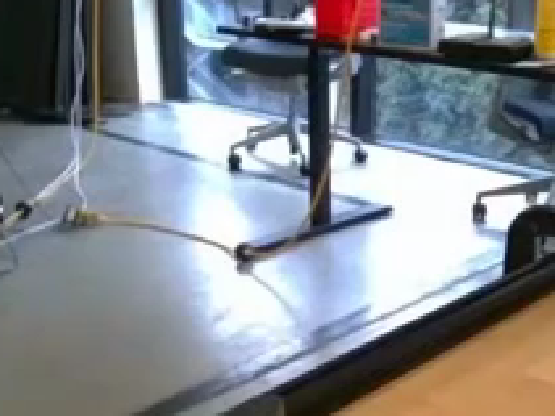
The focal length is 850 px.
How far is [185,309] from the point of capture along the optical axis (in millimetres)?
2681

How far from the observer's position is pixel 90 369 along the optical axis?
2330 millimetres

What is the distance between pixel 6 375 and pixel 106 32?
3013mm

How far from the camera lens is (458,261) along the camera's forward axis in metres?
2.978

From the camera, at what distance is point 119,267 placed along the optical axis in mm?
3036

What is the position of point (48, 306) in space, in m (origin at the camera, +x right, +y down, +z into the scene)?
(-0.689, 0.311, 2.738)

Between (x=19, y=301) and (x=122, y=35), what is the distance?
252.2cm

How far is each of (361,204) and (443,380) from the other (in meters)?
3.060

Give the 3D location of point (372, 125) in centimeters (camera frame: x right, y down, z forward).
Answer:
(49.3, -41.3, 434.1)

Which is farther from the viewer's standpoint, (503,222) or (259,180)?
(259,180)

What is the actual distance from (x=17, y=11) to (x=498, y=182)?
253.5 centimetres

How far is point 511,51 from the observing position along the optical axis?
226.4 cm

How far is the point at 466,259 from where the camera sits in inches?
118.27

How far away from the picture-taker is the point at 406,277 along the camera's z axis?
2861 mm

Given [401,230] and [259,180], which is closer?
[401,230]

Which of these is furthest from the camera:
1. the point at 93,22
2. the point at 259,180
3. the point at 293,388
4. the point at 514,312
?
the point at 93,22

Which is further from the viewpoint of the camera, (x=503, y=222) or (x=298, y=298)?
(x=503, y=222)

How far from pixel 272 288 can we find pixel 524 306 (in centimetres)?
224.5

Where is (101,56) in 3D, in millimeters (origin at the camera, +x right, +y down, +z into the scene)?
(-942, -821, 5017)

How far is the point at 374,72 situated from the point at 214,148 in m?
0.898

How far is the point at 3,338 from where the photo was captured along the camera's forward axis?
252.7 centimetres

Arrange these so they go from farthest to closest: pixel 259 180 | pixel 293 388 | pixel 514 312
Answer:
pixel 259 180
pixel 514 312
pixel 293 388

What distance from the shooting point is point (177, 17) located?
5.123 m
